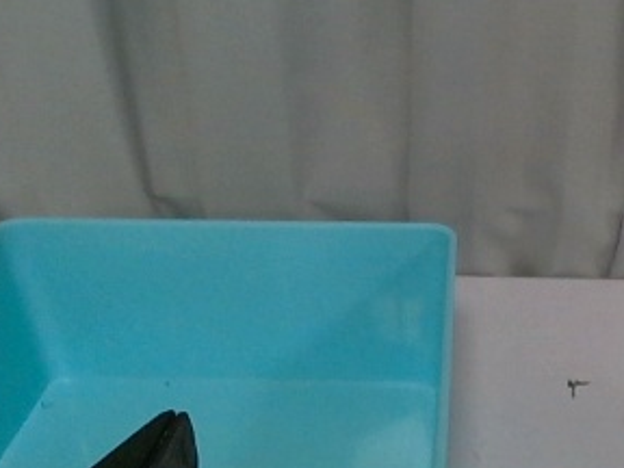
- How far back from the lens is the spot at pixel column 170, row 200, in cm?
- About 57.4 cm
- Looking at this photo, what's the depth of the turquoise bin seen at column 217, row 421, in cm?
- About 47.9 cm
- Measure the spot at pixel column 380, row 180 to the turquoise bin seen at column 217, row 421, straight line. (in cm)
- About 17.5 cm
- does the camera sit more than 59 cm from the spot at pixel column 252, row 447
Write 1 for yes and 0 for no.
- 0
